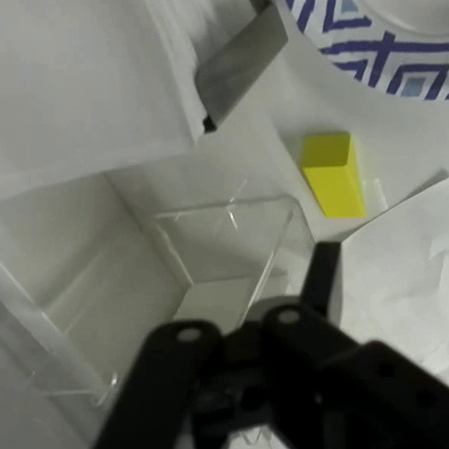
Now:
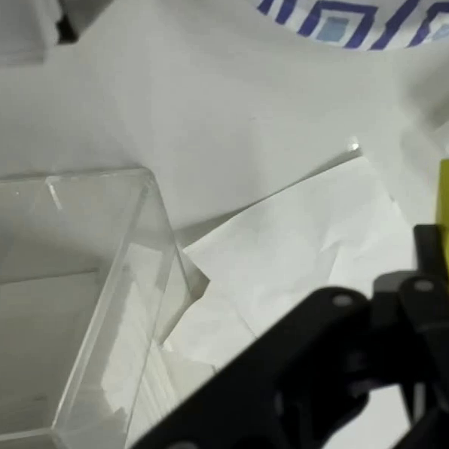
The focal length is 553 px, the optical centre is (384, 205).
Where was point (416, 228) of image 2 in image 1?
moved
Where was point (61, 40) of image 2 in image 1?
[206, 131]
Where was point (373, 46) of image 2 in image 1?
[447, 97]
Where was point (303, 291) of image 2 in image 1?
[423, 297]
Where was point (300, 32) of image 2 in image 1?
[388, 92]
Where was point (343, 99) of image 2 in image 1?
[439, 135]
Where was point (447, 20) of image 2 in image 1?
out of view
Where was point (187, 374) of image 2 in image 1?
hidden
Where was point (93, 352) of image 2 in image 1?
hidden
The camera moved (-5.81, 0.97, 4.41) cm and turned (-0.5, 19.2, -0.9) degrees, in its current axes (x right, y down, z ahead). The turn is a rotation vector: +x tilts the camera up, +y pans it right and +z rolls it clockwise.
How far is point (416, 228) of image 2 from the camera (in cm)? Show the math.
Same point in image 1: it moved, so can't triangulate
Estimated depth: about 16.0 cm
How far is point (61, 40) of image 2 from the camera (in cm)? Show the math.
Same point in image 1: (206, 131)
Lens distortion: small
Corrected for the turn = (206, 131) rotated by (0.5, -19.2, 0.9) degrees = (-32, 106)
Disparity in x = -32 - 61 = -93 px
Pixels from centre = -32 - 384 = -416 px
Depth = (focal length * move right - pixels from centre * move ahead) / disparity = (553 * (-5.81) - (-416) * 4.41) / (-93) = (-3212.93 - (-1834.56)) / (-93) = -1378.37 / (-93) = 14.8 cm
